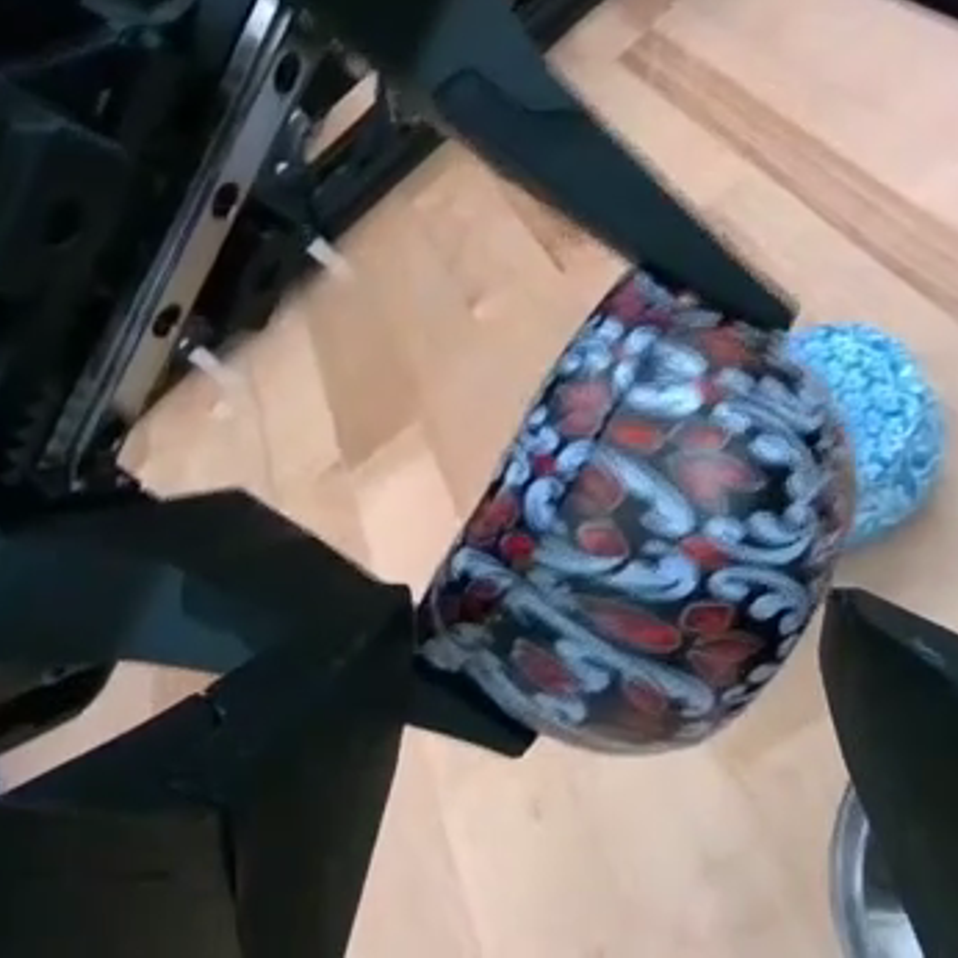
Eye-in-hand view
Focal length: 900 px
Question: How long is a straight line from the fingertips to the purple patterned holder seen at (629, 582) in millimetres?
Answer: Something like 7 mm.

